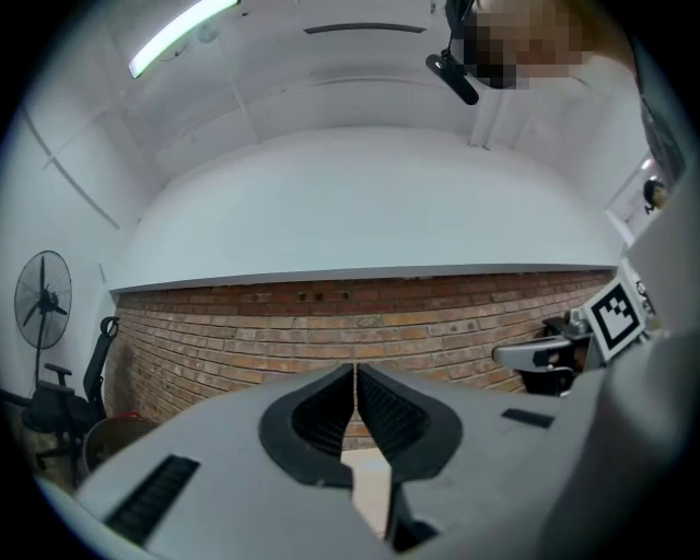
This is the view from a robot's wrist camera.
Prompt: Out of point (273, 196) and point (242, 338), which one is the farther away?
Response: Point (273, 196).

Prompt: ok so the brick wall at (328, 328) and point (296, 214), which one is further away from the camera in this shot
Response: Point (296, 214).

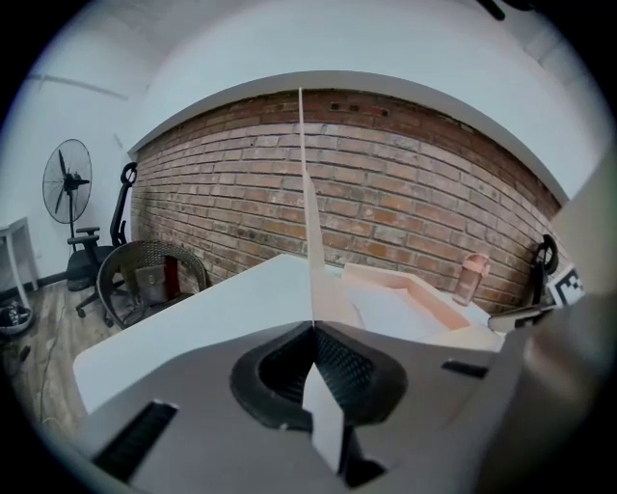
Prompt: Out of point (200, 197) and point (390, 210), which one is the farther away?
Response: Point (200, 197).

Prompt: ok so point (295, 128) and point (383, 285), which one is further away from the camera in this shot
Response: Point (295, 128).

